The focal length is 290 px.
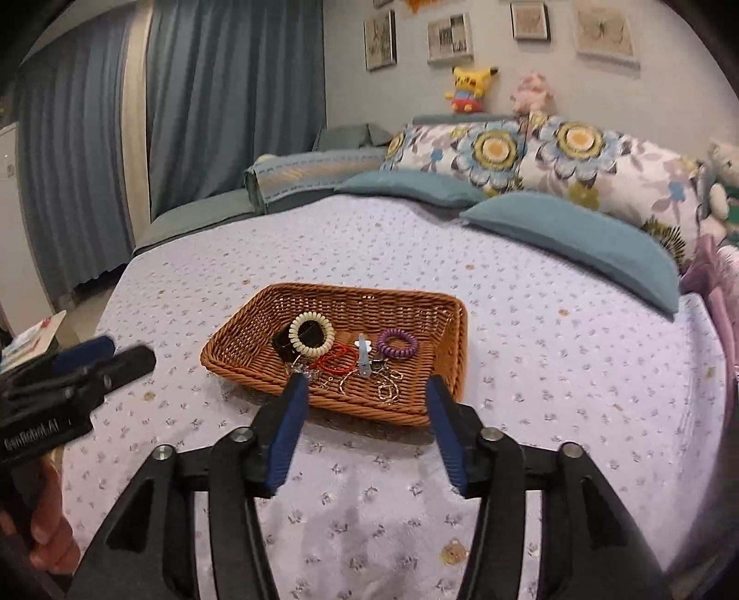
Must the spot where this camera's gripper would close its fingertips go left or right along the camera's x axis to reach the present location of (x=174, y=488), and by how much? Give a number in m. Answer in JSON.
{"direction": "left", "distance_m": 0.052}

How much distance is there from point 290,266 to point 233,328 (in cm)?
29.7

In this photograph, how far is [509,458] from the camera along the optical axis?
61 millimetres

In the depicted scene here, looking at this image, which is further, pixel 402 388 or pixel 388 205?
pixel 388 205

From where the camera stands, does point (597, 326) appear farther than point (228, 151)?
No

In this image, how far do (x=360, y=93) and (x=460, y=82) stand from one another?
1.001 metres

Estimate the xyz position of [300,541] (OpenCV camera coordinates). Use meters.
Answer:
(-0.053, 0.184, 0.163)

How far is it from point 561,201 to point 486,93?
806mm

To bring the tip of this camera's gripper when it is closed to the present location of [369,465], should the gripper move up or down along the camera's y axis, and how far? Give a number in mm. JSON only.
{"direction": "down", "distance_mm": 106}

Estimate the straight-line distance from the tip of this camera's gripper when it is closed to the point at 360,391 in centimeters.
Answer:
17.3

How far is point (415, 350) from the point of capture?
12.95 inches

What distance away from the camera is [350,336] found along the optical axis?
0.381 metres

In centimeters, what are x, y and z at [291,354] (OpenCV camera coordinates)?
(-8.8, 5.3, 31.3)

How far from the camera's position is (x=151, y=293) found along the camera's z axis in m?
0.533

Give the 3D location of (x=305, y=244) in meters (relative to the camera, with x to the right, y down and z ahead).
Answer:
(-0.165, -0.167, 0.722)

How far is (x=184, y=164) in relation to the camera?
1.626 meters

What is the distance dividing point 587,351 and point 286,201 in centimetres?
117.9

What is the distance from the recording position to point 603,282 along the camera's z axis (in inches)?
18.15

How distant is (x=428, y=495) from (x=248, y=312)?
0.309m

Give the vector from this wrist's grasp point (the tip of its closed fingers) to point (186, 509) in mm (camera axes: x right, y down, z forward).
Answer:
(-50, 18, -79)

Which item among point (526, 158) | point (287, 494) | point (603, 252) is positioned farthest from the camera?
point (526, 158)

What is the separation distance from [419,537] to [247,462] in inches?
7.18

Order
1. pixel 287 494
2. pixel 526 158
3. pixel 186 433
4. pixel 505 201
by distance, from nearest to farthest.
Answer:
pixel 287 494 → pixel 186 433 → pixel 505 201 → pixel 526 158

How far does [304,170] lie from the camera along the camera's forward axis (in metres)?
1.139

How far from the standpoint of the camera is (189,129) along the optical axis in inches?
59.96

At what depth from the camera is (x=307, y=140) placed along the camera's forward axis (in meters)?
2.120

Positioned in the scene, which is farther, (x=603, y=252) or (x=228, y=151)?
(x=228, y=151)
